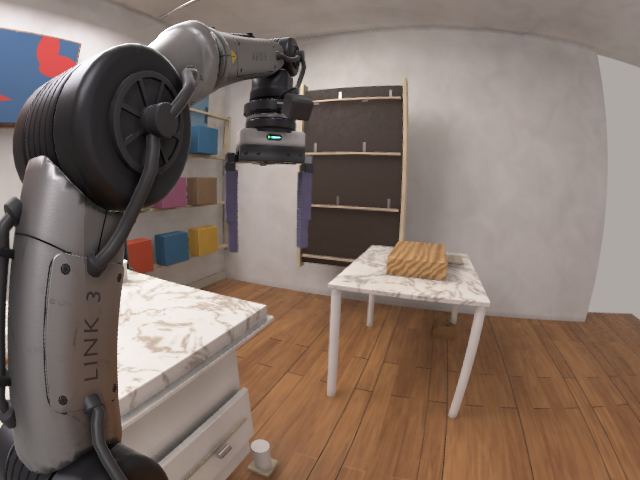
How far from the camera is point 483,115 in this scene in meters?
2.706

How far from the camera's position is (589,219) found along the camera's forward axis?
94.48 inches

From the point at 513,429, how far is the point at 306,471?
1260mm

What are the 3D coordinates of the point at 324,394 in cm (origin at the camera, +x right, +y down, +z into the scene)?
(3.0, 103.8, 183.7)

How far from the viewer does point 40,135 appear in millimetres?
78

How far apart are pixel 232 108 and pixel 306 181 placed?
4.032 meters

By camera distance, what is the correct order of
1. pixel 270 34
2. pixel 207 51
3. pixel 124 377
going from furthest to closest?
1. pixel 270 34
2. pixel 124 377
3. pixel 207 51

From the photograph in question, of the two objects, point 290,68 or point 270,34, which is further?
point 270,34

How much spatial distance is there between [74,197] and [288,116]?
22.7 centimetres

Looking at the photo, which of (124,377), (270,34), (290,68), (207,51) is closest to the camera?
(207,51)

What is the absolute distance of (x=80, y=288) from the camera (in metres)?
0.090

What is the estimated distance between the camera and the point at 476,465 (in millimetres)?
1116

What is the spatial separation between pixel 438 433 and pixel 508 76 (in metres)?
3.415

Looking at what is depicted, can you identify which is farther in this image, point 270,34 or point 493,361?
point 270,34

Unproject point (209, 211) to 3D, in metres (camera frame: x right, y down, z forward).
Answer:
(-1.488, -0.384, 3.849)

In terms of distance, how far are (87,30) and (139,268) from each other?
2.397m

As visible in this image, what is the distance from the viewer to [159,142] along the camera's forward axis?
107 millimetres

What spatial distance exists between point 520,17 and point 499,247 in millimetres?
2553

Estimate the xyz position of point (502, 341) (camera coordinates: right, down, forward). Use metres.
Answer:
(1.755, 0.976, 2.408)

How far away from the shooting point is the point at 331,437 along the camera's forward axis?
4.720 ft

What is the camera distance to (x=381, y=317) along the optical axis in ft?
10.120

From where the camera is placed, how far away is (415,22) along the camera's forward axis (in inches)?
104.73

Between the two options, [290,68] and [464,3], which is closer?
[290,68]
